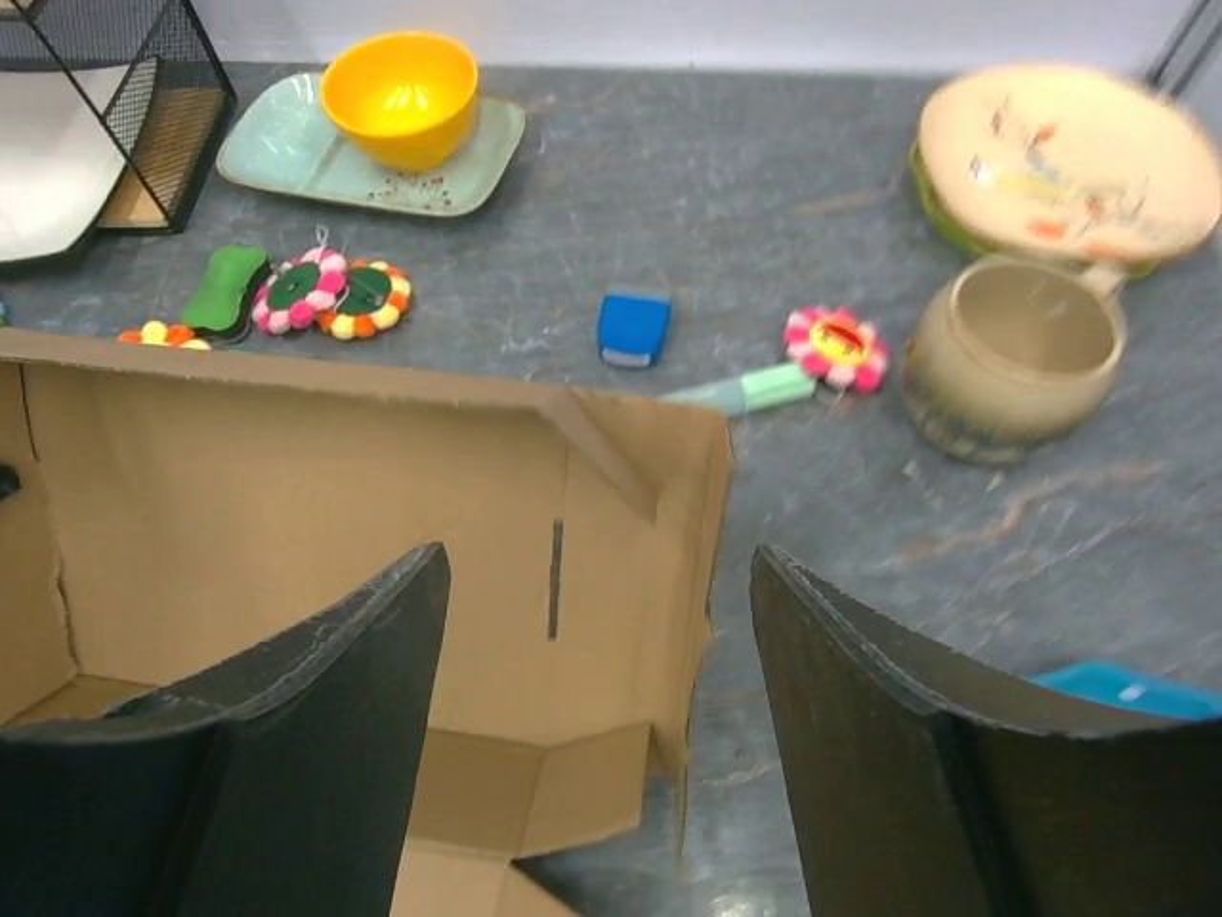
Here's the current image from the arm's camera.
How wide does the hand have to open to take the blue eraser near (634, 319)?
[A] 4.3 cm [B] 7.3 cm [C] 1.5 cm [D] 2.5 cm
A
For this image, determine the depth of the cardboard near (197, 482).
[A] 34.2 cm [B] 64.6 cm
A
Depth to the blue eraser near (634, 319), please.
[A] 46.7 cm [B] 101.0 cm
A
